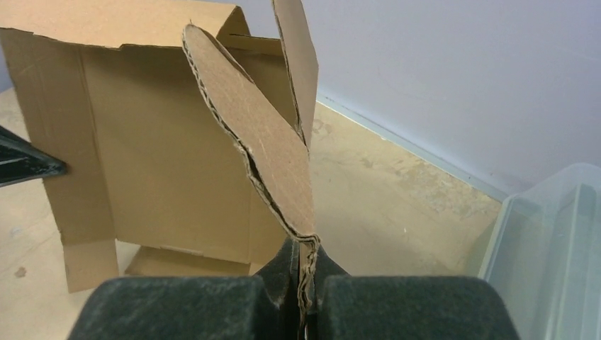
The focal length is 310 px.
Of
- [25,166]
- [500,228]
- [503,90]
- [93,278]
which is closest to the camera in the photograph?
[25,166]

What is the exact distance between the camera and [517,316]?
0.263 meters

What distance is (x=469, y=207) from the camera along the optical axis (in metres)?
0.509

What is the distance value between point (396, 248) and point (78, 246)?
42.9 cm

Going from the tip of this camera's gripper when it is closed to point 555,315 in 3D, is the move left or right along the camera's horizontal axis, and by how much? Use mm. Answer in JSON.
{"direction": "right", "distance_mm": 191}

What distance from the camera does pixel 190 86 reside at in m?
0.325

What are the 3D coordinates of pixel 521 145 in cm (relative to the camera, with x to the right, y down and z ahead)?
(33.2, -4.4, 47.1)

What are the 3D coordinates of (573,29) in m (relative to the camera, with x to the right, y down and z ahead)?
(0.304, -0.165, 0.346)

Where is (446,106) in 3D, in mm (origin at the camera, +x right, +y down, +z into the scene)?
(231, -112, 507)

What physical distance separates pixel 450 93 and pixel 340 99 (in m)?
0.219

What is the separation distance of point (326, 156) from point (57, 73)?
1.278 feet

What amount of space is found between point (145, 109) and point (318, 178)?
0.291 meters

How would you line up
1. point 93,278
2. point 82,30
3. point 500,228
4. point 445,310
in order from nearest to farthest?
point 445,310 < point 82,30 < point 500,228 < point 93,278

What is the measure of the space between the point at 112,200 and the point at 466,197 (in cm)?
53.3

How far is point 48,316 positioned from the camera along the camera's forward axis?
0.409 meters

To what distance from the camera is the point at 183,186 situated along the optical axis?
14.99 inches

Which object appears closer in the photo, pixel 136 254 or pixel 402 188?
pixel 136 254

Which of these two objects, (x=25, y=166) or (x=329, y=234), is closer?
(x=25, y=166)

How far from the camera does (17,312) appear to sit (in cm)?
41.1

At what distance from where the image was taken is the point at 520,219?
36.6 centimetres

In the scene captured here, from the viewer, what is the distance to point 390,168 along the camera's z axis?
0.549 meters

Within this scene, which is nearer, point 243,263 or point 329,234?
point 243,263

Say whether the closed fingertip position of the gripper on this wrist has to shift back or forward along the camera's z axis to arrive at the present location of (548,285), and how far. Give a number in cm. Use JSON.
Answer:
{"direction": "forward", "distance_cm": 10.4}

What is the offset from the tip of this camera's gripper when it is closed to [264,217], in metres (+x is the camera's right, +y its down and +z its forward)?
(-0.051, 0.029, 0.244)

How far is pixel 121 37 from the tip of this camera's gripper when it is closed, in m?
0.185

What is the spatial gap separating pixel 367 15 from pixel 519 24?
212mm

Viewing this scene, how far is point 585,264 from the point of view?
0.247m
